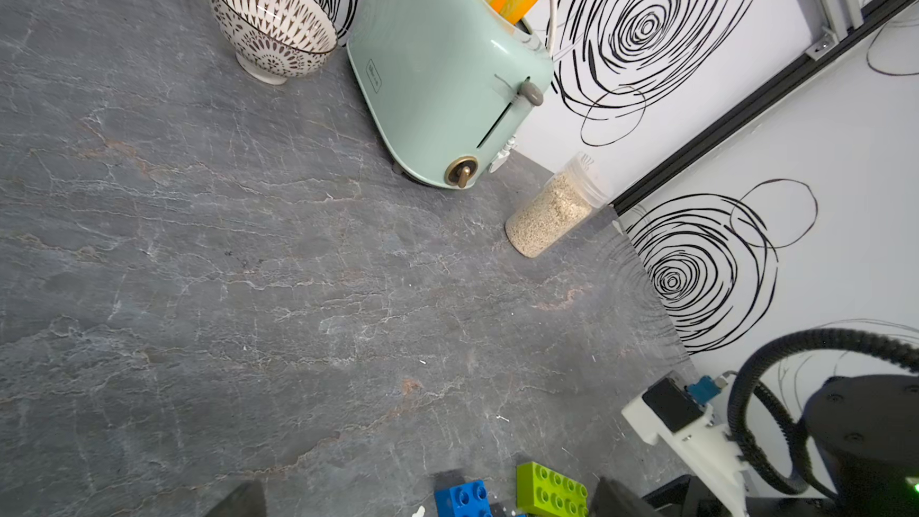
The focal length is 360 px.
**If a loop walks image rows from top to bottom, which of the lime brick located at (552, 496) or the jar does it hit first?
A: the lime brick
B: the jar**
B

**Does the jar miss out on being the more distant of it and the lime brick located at (552, 496) from the lens?
A: yes
B: no**
B

**If only the left half of the picture were kept, would the part of the bowl located at (294, 52) be cropped out?
A: yes
B: no**
B

**To protect a centred gripper from the bowl located at (294, 52), on which side should a bumper pad go, right or left?
A: left
B: right**
A

**Which would a lidar pulse from the camera bounce back from sooner: the lime brick located at (552, 496) or the jar?
A: the lime brick
B: the jar**
A

